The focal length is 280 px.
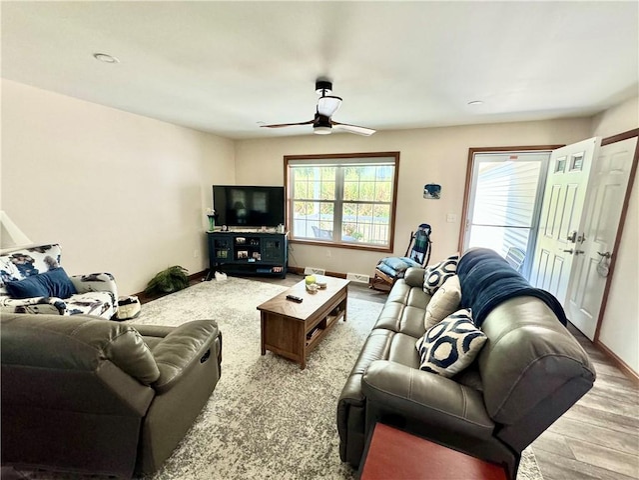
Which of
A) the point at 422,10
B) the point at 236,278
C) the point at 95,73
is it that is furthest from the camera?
the point at 236,278

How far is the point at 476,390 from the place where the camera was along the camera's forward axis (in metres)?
1.27

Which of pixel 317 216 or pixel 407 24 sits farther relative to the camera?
pixel 317 216

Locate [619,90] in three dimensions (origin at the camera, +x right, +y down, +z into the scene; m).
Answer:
(2.56, -1.28, 2.37)

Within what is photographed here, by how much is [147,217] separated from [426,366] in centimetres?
387

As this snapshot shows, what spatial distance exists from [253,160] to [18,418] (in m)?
4.53

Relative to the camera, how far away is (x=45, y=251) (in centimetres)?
259

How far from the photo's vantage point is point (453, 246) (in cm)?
405

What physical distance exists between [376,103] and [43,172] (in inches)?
135

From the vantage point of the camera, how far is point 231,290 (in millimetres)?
4016

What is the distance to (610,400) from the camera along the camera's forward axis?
6.64 feet

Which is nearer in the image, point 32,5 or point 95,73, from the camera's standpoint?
point 32,5

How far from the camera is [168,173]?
4016 millimetres

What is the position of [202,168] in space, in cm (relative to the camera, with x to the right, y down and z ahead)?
(-195, -118, 460)

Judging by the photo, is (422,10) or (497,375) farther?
(422,10)

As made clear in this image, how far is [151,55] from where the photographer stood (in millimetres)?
1928

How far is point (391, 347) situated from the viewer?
184cm

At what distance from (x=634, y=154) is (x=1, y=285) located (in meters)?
5.33

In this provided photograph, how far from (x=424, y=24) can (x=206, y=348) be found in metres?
2.23

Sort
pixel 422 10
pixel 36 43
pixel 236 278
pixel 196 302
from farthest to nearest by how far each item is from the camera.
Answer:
1. pixel 236 278
2. pixel 196 302
3. pixel 36 43
4. pixel 422 10

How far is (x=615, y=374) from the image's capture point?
2.30 m

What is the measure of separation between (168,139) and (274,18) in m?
3.12

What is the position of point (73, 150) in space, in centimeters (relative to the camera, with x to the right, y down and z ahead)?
(-263, -96, 297)
